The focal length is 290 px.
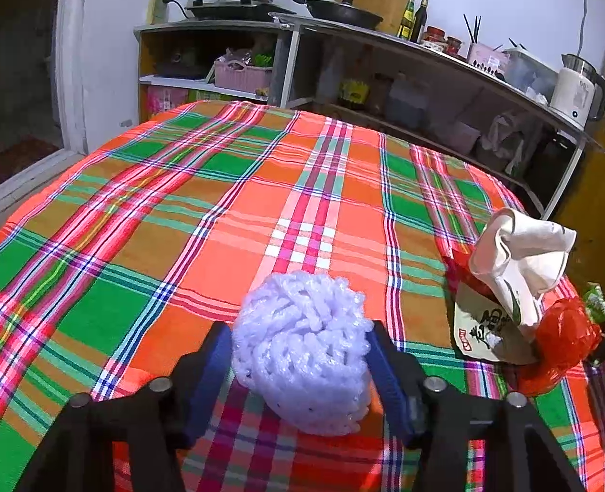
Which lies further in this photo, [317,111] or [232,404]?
[317,111]

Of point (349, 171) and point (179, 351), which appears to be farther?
point (349, 171)

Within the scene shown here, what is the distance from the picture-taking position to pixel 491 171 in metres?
1.005

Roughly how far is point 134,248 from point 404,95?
3.738 ft

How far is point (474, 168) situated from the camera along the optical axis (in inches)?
16.79

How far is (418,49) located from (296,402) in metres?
0.896

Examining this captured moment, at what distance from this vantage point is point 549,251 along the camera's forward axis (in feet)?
0.499

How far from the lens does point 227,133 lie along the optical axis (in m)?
0.347

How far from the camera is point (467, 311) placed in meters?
0.174

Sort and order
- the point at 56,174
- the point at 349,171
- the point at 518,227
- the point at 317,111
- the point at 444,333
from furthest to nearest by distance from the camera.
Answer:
1. the point at 317,111
2. the point at 56,174
3. the point at 349,171
4. the point at 444,333
5. the point at 518,227

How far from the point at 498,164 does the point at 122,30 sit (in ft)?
5.382

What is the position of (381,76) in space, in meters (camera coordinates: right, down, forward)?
(0.320, -0.688, 1.012)

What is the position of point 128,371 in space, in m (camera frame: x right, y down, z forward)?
(-0.080, 0.058, 0.109)

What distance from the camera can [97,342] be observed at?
115 millimetres

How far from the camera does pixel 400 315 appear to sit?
0.562ft

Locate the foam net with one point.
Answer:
(303, 346)

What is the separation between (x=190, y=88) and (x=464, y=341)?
119.6 centimetres

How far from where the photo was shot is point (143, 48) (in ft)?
3.018
